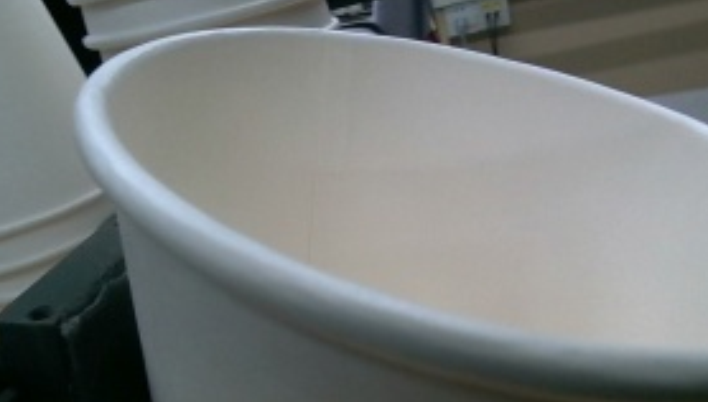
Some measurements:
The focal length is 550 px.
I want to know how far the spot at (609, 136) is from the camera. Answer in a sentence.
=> Looking through the camera, the spot at (609, 136) is about 9.4 cm away.
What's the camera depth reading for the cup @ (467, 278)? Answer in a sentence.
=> The range from the camera to the cup @ (467, 278) is 10.8 cm.
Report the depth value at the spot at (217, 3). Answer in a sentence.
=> From the viewpoint of this photo, the spot at (217, 3) is 16.4 cm away.
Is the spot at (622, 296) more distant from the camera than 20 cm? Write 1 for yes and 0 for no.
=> 0
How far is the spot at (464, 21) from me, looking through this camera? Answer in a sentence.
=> The camera sees the spot at (464, 21) at a depth of 151.6 cm.
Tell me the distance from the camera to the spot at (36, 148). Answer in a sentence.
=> From the lens, the spot at (36, 148) is about 21.9 cm away.
